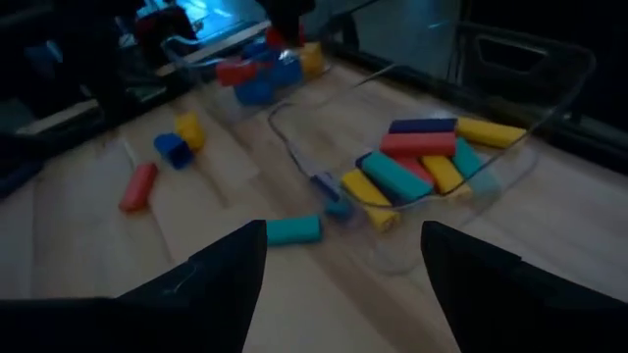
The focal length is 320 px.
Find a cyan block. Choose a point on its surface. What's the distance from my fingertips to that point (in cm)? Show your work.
Where the fingertips would meet: pixel (347, 231), depth ≈ 10.9 cm
Cyan block: pixel (292, 230), depth ≈ 31.1 cm
Ahead = object depth − fingertip depth = 31.1 − 10.9 = 20.2 cm
Right of the fingertips ≈ -3.4 cm
Down from the fingertips ≈ 3.3 cm
Straight-line distance = √(ahead² + right² + down²) = √(20.2² + (-3.4)² + 3.3²) = 20.7 cm
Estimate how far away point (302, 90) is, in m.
0.527
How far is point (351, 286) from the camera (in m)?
0.274
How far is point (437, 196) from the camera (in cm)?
31.6
